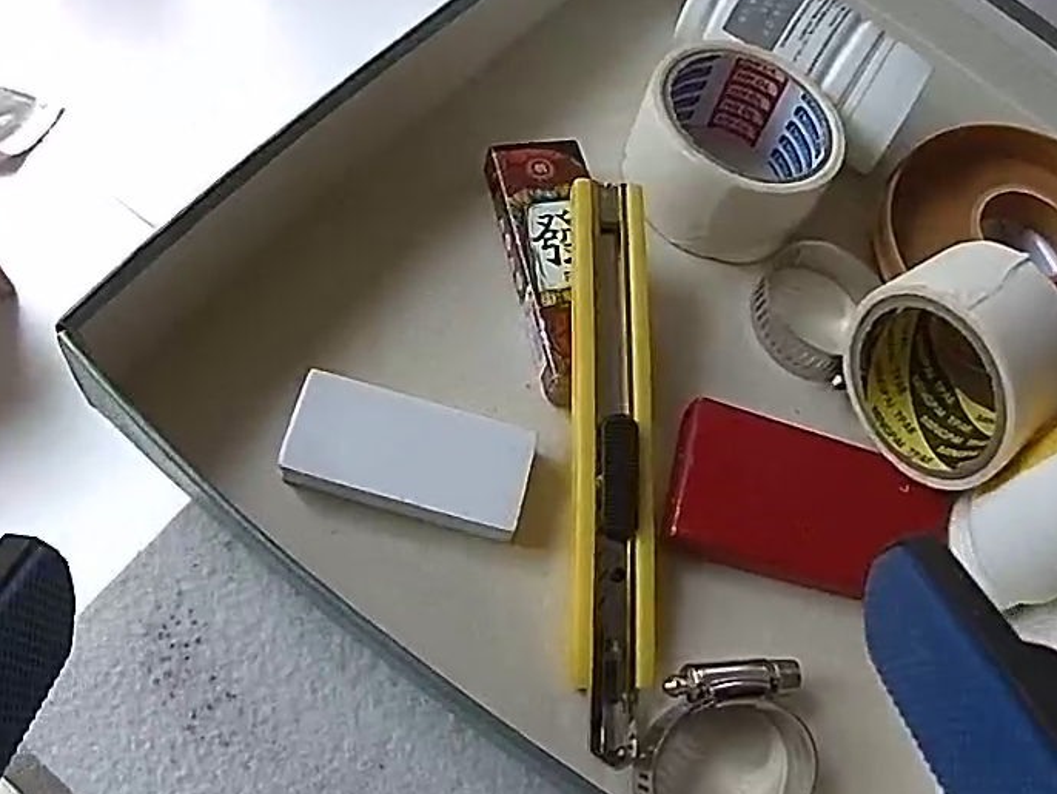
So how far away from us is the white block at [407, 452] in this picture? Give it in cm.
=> 18.8
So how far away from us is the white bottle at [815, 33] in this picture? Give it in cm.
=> 23.6
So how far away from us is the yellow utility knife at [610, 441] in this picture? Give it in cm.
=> 18.9
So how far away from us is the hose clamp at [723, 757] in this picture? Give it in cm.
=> 17.0
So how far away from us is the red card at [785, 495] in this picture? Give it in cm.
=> 19.2
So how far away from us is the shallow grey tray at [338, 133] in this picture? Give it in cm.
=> 21.5
